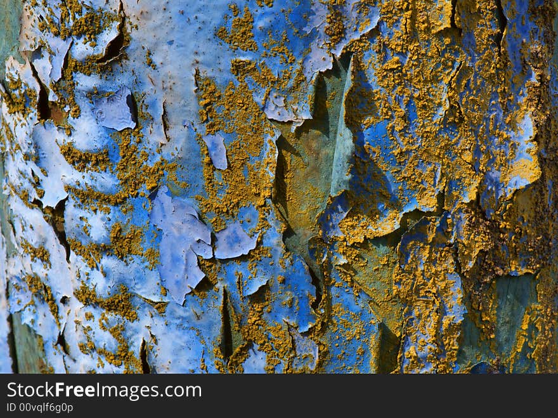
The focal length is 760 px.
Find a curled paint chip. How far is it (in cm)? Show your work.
Pixel: (179, 243)
Edges: (165, 186), (183, 300)
Size in pixels = √((183 - 165)² + (300 - 186)²) = 115 px
True size ≈ 4.0 cm
Depth = focal length · true size / size in pixels = 760 · 4.0 / 115 = 26.4 cm
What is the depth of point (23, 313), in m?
0.306
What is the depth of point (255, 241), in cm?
26.1
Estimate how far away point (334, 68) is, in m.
0.251
